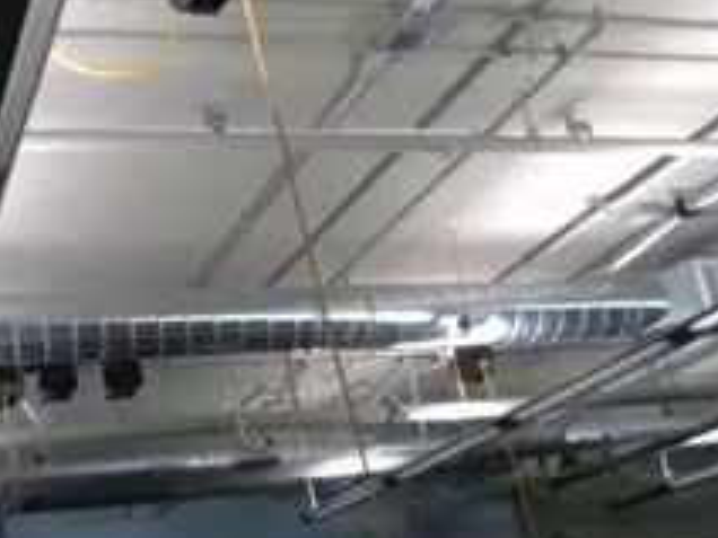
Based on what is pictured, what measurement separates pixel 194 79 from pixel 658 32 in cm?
140.4

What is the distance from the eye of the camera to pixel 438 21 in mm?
3290

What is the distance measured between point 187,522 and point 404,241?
173.0 centimetres

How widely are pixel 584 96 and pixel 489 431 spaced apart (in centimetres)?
203.5

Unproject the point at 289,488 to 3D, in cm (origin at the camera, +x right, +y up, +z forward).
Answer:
(-34.7, -107.7, 536.2)

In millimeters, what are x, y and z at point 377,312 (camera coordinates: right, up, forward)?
(54, -185, 4618)

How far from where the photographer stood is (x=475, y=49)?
346.5 centimetres

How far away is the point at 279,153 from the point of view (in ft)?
12.04

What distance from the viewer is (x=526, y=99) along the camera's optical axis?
3749mm

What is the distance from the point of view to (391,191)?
4.13m

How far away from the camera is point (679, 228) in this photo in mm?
4941

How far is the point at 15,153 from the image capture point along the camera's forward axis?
205.3 centimetres

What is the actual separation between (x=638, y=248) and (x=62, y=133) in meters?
2.71

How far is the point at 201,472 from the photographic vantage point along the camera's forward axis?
16.725ft

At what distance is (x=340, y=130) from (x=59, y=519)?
2.48 meters

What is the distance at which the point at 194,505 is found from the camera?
517.6cm

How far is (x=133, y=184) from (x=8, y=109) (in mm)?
1742

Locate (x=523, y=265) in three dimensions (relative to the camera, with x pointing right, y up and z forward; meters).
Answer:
(0.658, 0.002, 4.944)
